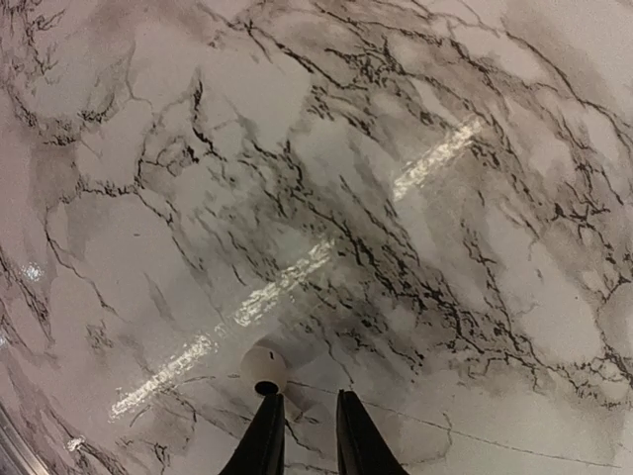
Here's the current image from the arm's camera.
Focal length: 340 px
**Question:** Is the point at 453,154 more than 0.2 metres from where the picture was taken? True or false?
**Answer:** false

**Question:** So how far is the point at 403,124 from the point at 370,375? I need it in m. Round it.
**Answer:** 0.08

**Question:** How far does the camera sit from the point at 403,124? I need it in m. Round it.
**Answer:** 0.10

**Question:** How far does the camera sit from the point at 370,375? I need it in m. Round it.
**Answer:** 0.11

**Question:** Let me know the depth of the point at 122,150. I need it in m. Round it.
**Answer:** 0.11

